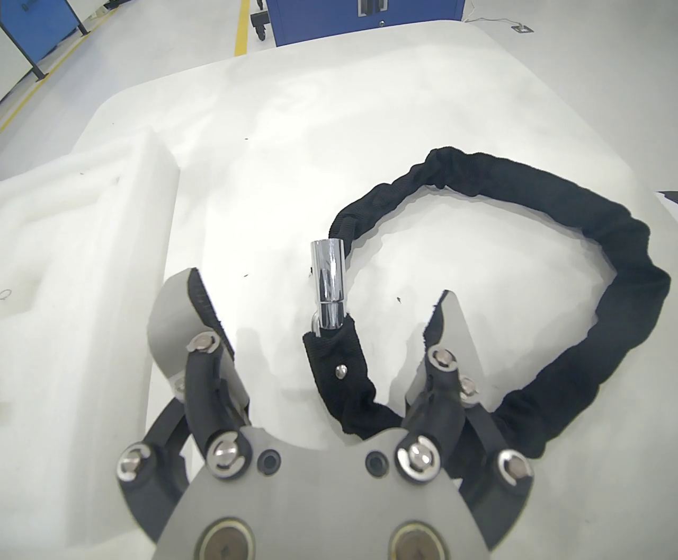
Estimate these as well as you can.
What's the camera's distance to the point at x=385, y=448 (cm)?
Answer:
6.1 centimeters
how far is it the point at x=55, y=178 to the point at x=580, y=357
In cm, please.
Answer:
43.4 centimeters
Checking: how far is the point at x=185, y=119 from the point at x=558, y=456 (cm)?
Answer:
46.3 centimeters
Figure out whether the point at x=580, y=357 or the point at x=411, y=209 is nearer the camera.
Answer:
the point at x=580, y=357
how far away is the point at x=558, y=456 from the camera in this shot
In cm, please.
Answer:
11.4 centimeters
